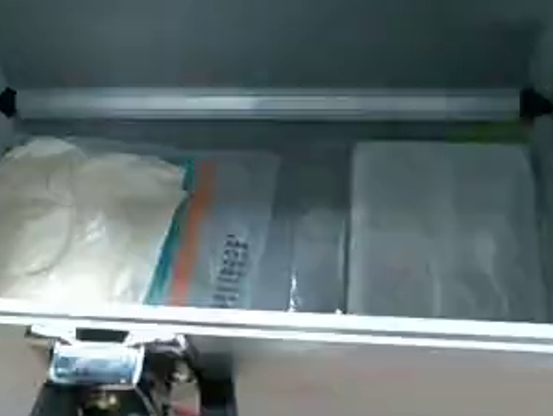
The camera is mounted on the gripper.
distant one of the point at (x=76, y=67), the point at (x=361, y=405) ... The point at (x=76, y=67)
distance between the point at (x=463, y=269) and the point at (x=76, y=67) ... 0.18 m
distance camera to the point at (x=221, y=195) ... 0.29 m
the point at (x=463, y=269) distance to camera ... 0.27 m
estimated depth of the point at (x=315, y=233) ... 0.28 m
